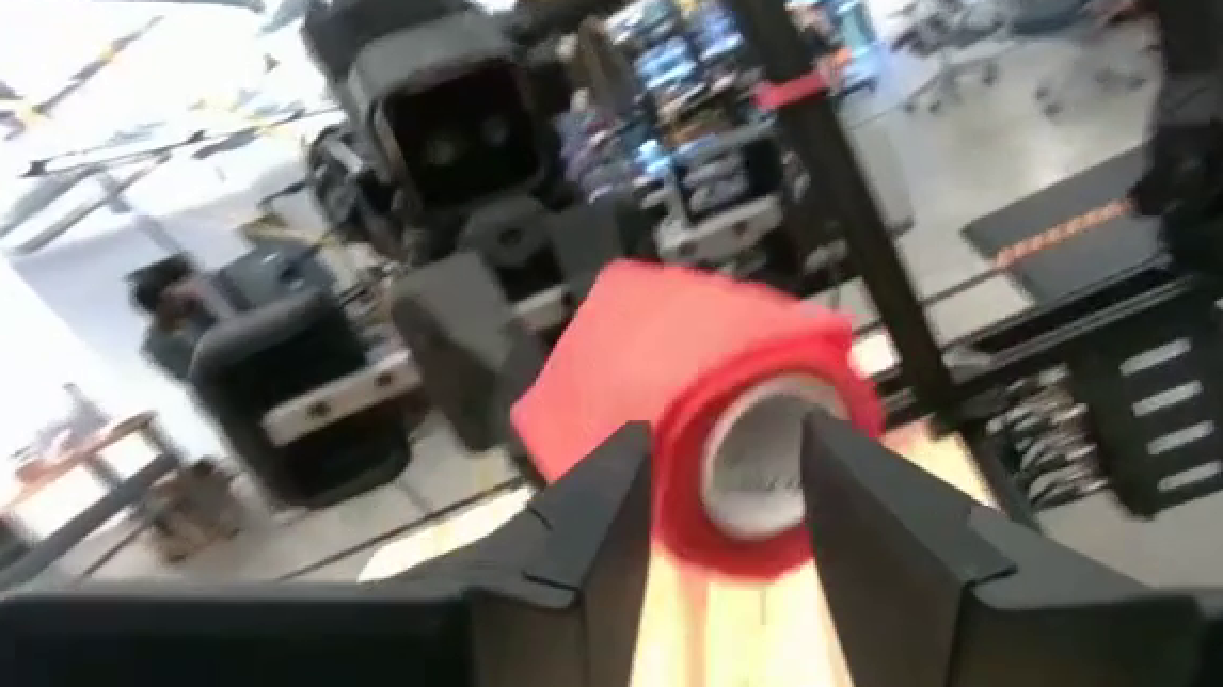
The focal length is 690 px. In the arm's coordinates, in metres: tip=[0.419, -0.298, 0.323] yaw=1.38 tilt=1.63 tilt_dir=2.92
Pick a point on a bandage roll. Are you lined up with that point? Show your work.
Bandage roll: pixel (726, 423)
Going straight down, the gripper lands at: (733, 453)
Error right in the picture ≈ 0.000 m
Error up in the picture ≈ 0.004 m
Picture right, in the arm's axes = (cos(yaw), sin(yaw)) = (cos(1.38), sin(1.38)) = (0.190, 0.982)
Picture up, in the arm's axes = (-sin(yaw), cos(yaw)) = (-0.982, 0.190)
Move = error right × picture right + error up × picture up = 0.000 × (0.190, 0.982) + 0.004 × (-0.982, 0.190) = (-0.004, 0.001) m
Target = tip + move = (0.419, -0.298) + (-0.004, 0.001) = (0.415, -0.297) m
Distance to move = √((-0.004)² + 0.001²) = 0.004 m
Lined up (within 0.02 m)? 0.004 < 0.02, so yes
